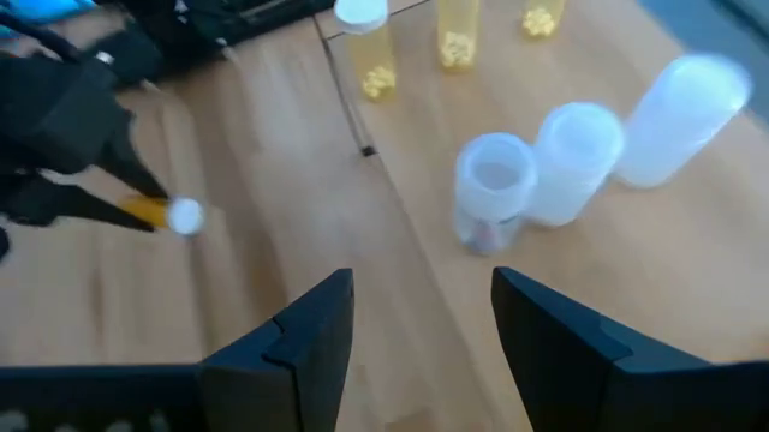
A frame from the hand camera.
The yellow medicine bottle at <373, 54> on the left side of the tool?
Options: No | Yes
Yes

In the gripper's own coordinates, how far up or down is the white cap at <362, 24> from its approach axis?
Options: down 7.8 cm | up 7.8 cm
up 7.8 cm

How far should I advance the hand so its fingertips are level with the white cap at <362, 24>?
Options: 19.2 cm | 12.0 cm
12.0 cm

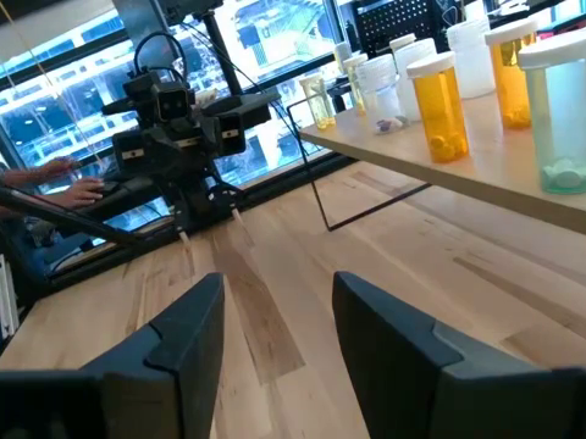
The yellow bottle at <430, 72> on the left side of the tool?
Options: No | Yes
No

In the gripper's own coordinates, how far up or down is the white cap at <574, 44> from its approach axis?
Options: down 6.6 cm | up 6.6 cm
up 6.6 cm

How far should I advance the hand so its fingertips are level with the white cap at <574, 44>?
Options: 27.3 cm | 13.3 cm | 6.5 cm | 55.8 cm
6.5 cm

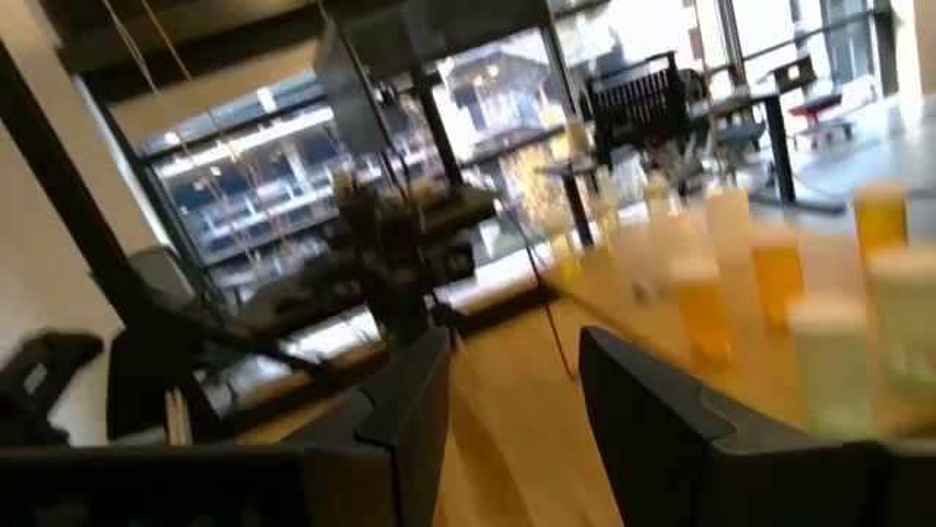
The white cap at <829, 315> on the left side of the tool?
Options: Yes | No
No

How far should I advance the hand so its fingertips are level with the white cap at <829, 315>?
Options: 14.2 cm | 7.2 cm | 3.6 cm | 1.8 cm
7.2 cm

